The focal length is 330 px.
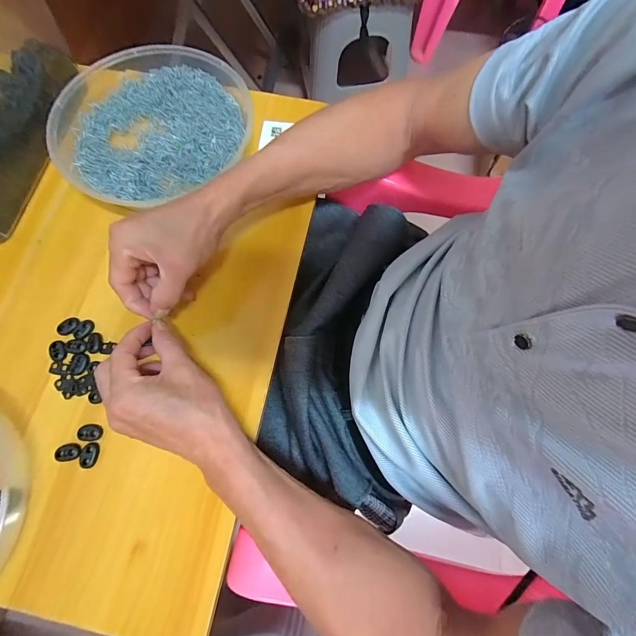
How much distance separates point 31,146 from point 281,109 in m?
0.302

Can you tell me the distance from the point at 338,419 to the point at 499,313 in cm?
19.9

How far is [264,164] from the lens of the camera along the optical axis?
314 mm

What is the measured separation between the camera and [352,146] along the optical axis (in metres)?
0.340

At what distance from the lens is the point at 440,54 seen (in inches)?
44.17

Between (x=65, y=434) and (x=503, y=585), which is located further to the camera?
(x=65, y=434)

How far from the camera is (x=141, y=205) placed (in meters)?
0.355

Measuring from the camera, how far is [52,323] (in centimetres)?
36.2

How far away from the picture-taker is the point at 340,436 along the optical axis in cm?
35.4

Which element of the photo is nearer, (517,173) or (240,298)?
(517,173)

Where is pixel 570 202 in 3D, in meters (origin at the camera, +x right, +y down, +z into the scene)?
(0.149, -0.068, 0.197)

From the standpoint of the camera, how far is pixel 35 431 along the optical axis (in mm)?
322

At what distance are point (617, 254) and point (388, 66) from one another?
1.118 metres

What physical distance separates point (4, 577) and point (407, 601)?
0.328 meters

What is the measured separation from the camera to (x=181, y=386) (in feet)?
0.885

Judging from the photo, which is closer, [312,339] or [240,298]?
[312,339]

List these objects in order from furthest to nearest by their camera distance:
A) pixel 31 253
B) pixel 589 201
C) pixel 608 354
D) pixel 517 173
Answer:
pixel 31 253
pixel 517 173
pixel 589 201
pixel 608 354

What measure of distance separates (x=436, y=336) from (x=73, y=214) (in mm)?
416

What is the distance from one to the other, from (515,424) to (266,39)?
53.33 inches

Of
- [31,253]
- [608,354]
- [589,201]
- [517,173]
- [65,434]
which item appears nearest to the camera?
[608,354]

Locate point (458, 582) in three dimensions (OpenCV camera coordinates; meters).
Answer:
(0.120, 0.227, 0.286)

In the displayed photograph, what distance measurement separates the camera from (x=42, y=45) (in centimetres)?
40.4

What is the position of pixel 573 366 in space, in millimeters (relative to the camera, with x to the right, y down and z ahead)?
(135, 26, 176)
